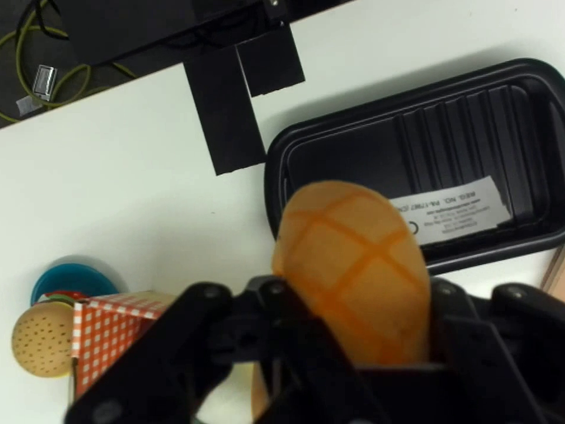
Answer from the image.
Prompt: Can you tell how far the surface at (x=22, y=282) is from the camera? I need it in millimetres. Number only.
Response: 431

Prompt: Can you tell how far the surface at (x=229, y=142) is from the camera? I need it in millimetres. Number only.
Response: 397

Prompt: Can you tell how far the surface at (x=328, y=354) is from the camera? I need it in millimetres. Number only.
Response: 92

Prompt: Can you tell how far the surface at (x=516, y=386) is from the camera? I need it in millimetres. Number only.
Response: 83

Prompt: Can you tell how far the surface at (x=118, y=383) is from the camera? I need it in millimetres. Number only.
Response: 87

